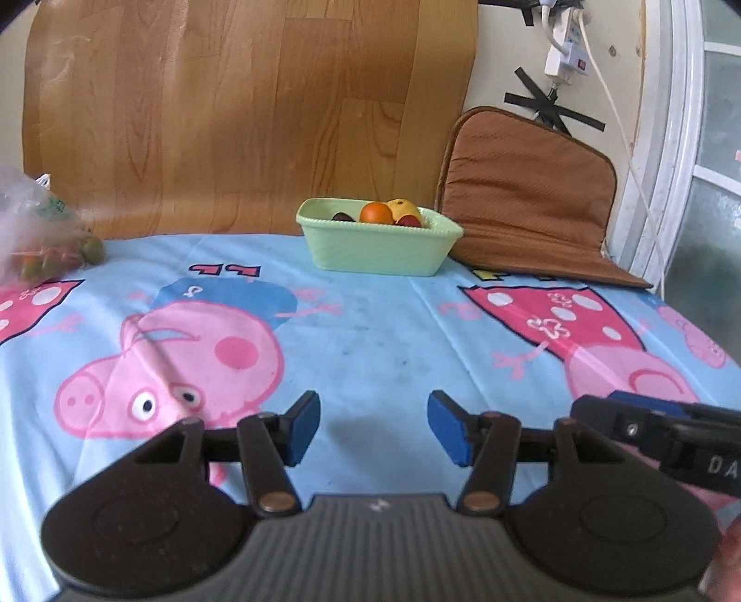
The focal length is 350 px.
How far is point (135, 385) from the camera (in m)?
0.16
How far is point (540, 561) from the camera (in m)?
0.04
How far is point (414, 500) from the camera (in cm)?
6.1
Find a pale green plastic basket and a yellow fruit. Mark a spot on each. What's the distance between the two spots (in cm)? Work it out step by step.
Pale green plastic basket: pixel (338, 245), depth ≈ 32.2 cm
Yellow fruit: pixel (402, 208), depth ≈ 40.7 cm
Offset in the image plane ≈ 9.4 cm
Depth offset = 40.7 - 32.2 = 8.5 cm
Total distance = √(offset in the image plane² + depth offset²) = √(9.4² + 8.5²) = 12.7 cm
